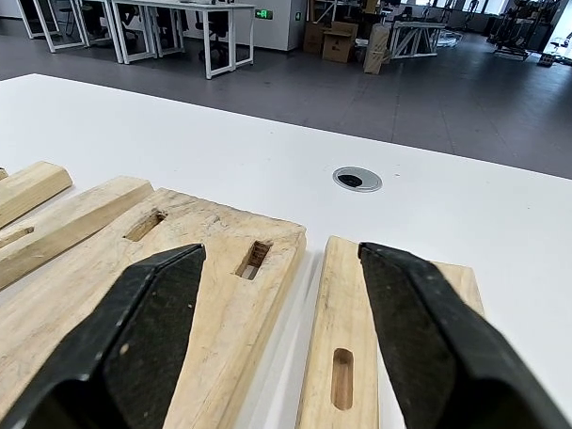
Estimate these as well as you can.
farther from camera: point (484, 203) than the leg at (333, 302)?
yes
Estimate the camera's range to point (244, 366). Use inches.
5.4 in.
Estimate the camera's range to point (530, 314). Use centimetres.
Estimated at 21.0 cm.
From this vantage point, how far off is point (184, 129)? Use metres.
It's roughly 0.433 m from the lens.
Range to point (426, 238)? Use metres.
Depth: 0.272 m.
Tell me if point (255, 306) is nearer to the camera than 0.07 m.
no
